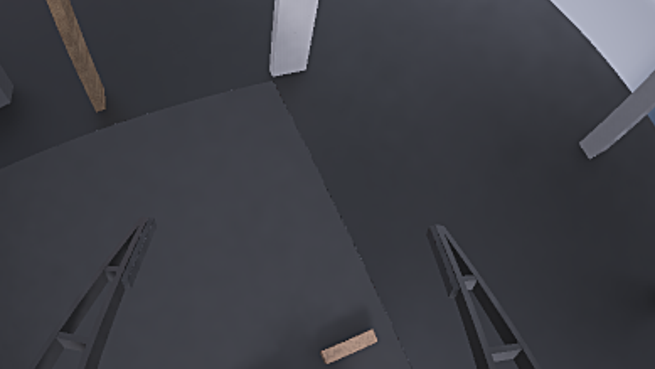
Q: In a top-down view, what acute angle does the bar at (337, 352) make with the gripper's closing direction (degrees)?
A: about 23 degrees
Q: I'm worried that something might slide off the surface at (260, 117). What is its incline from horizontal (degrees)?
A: about 0 degrees
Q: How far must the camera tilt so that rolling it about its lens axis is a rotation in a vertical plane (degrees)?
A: about 59 degrees
